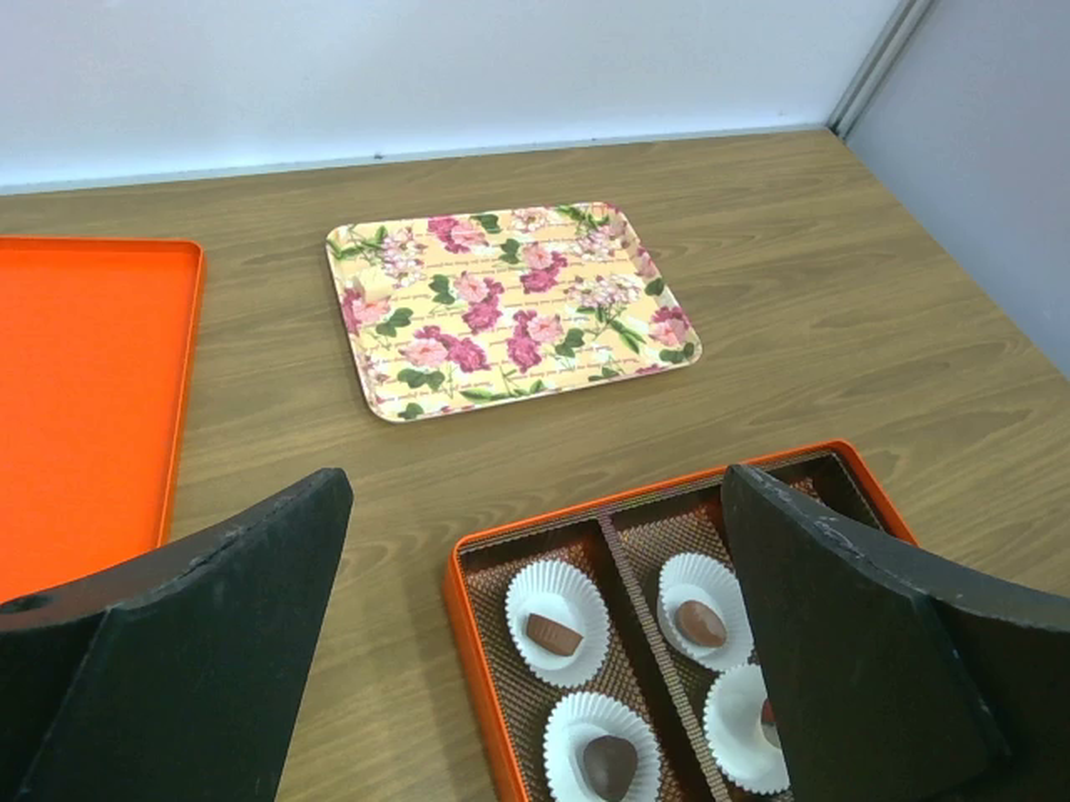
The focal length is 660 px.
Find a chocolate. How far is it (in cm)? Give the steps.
Location: (611, 759)
Opposite edges: (583, 763), (634, 773)
Apparent size = sqrt((634 - 583)^2 + (773 - 763)^2) = 52 px
Actual size: about 3.0 cm
Depth = focal length * actual size / apparent size = 660 * 3.0 / 52 = 38.1 cm
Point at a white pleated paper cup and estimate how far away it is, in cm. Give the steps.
Location: (552, 588)
Opposite edges: (530, 565), (588, 681)
Apparent size = sqrt((588 - 530)^2 + (681 - 565)^2) = 130 px
Actual size: about 8.0 cm
Depth = focal length * actual size / apparent size = 660 * 8.0 / 130 = 40.6 cm
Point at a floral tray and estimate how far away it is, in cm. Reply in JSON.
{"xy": [519, 304], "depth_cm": 58.2}
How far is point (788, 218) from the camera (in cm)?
75.0
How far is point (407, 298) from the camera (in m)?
0.562
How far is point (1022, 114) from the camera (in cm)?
72.9
